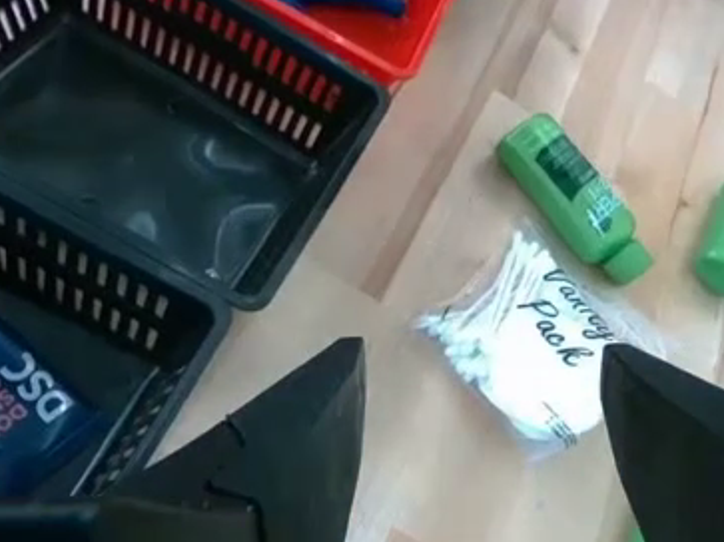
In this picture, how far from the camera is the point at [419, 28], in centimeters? Measured from the camera, the point at [419, 28] is 28.7 centimeters away.
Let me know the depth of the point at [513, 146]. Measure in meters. Along the camera's viewing axis, the point at [513, 146] is 0.321 meters out.
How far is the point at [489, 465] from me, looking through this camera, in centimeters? The camera is separated from the point at [489, 465] by 26.9 centimeters.
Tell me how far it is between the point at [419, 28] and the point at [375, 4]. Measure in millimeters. The real-world distance between the point at [419, 28] and the point at [375, 4] is approximately 55 millimeters.
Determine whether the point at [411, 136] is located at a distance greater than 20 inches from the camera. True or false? False
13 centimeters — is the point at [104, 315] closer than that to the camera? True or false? False
